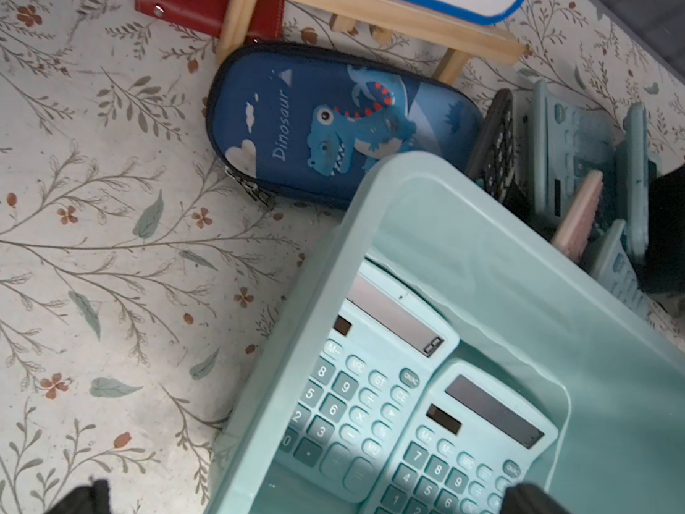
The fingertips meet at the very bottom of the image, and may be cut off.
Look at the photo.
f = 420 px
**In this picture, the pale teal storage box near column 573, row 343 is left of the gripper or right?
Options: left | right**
right

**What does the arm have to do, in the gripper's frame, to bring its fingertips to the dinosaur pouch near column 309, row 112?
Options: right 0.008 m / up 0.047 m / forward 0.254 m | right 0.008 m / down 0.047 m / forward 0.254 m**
right 0.008 m / up 0.047 m / forward 0.254 m

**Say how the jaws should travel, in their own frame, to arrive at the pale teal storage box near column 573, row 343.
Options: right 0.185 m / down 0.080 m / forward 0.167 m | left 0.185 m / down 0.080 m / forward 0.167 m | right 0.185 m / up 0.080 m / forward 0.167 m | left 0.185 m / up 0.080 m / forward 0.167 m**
right 0.185 m / down 0.080 m / forward 0.167 m

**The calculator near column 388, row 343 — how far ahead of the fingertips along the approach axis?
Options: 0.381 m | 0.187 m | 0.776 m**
0.187 m

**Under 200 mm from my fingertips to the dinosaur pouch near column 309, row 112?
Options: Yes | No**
No

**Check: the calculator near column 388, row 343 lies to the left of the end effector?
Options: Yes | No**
No

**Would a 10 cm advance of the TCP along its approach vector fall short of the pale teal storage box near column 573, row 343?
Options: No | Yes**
Yes

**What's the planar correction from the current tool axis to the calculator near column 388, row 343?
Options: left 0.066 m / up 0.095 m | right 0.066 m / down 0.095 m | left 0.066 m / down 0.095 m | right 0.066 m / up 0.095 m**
right 0.066 m / down 0.095 m

